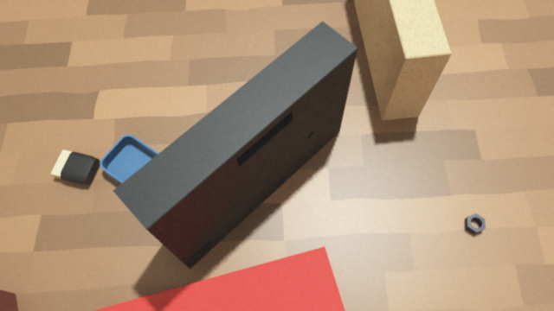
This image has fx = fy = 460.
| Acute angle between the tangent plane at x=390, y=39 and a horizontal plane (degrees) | 90 |
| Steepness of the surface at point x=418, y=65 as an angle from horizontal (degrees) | 90 |
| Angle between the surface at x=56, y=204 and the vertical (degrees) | 90 |
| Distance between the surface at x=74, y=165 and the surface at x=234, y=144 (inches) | 6.8 |
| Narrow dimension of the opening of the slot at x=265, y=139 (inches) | 0.5 |
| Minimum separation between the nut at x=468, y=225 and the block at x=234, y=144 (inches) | 4.6 |
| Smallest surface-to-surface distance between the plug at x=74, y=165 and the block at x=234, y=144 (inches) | 3.1 |
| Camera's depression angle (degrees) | 66 |
